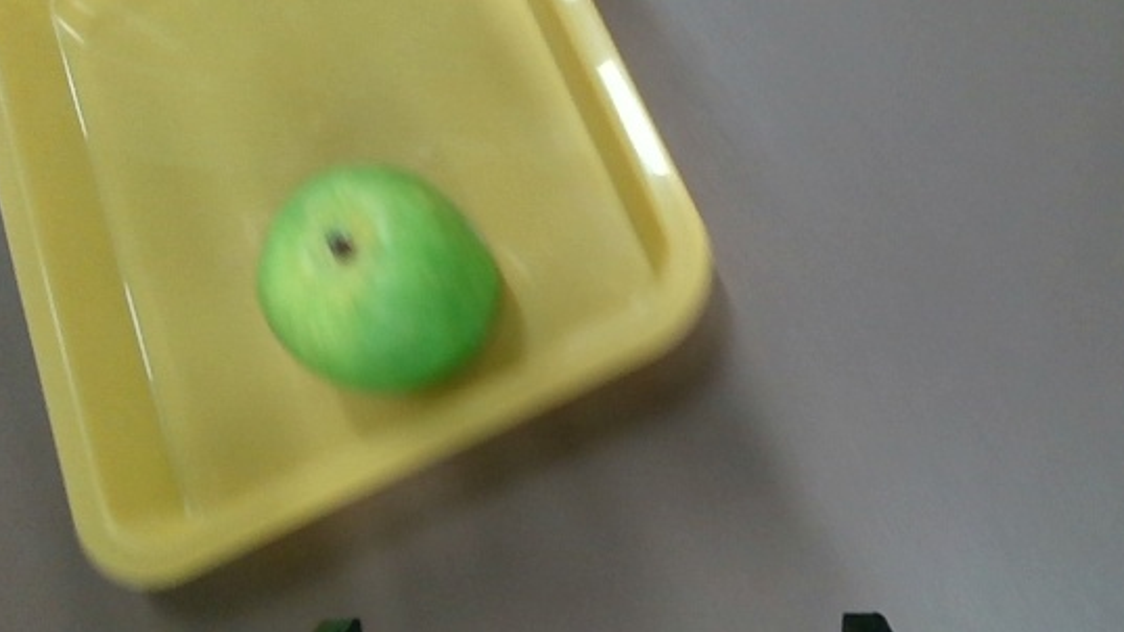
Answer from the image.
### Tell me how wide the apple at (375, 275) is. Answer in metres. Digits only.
0.070

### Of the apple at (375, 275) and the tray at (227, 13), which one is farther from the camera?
tray

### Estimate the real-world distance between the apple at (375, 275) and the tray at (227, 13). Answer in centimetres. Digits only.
21.2

